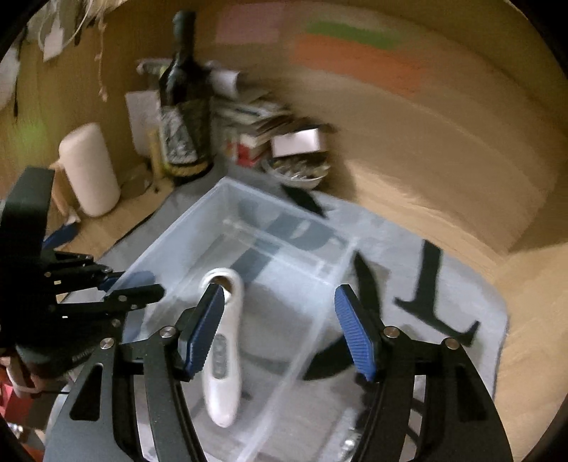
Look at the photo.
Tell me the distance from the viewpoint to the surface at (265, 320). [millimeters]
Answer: 214 millimeters
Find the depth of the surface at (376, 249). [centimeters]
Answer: 29.3 centimeters
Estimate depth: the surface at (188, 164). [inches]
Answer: 11.2 inches
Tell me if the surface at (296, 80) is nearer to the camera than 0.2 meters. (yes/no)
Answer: no
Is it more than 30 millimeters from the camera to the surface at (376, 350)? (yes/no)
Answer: yes
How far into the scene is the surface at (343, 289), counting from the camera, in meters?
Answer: 0.109 meters
